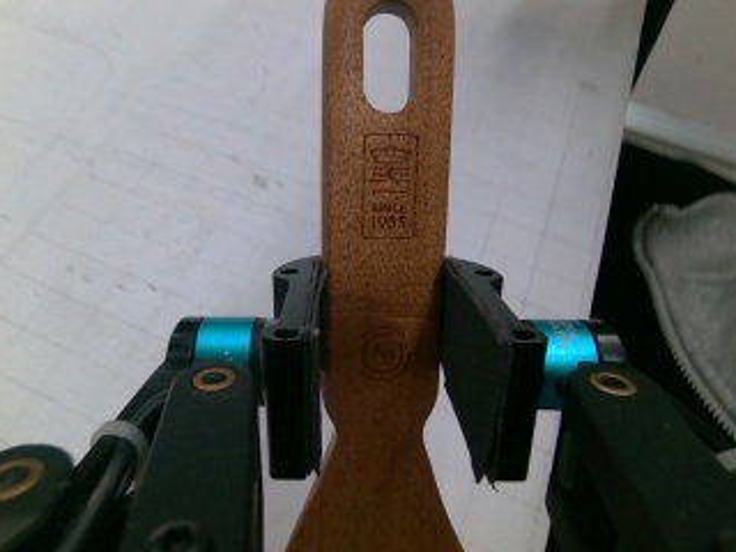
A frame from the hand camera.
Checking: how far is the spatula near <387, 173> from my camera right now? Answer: ~9.5 centimeters
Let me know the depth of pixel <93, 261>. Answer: ~21.5 centimeters
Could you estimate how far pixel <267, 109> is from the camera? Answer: ~26.9 centimeters
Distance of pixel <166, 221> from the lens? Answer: ~22.8 centimeters
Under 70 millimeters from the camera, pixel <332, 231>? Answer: no
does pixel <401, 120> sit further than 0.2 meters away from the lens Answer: no
